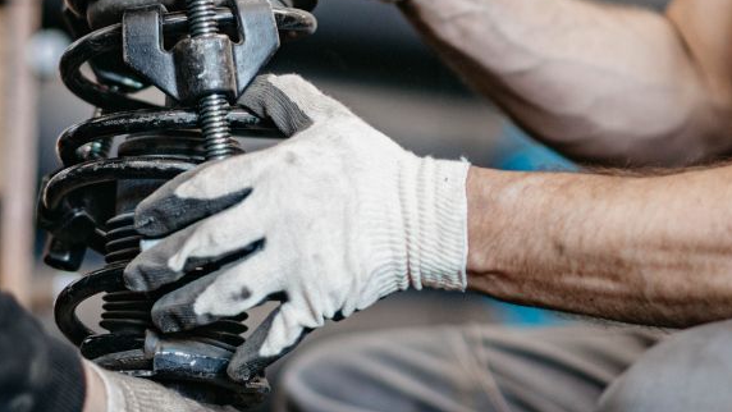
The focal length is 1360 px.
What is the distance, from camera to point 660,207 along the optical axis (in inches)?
41.4

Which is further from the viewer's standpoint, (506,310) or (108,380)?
(506,310)

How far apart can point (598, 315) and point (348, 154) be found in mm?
246

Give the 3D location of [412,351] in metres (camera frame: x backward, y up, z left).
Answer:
(-1.53, -0.16, -0.05)

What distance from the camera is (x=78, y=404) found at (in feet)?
2.81

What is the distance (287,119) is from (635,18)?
65 cm

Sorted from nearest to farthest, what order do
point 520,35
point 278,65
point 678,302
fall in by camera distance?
point 678,302 → point 520,35 → point 278,65

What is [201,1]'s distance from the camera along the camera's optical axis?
0.94 m

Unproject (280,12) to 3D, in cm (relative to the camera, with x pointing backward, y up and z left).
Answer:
(-102, 14, 6)

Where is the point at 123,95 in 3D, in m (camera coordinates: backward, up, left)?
(-1.05, 0.08, 0.19)

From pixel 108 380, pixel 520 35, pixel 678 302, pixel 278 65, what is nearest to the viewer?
pixel 108 380

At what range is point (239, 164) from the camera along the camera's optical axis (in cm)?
96

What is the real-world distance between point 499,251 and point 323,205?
6.3 inches

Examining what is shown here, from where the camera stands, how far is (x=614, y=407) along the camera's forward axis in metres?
1.05

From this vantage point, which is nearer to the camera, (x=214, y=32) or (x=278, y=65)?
(x=214, y=32)

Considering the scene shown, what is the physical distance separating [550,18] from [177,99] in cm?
65

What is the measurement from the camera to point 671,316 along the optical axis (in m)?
1.09

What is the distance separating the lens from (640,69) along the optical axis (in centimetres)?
153

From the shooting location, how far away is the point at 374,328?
220cm

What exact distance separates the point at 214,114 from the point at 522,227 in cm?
26

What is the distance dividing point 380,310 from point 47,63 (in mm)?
663

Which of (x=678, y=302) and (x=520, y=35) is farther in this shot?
(x=520, y=35)

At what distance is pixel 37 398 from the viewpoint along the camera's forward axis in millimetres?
831
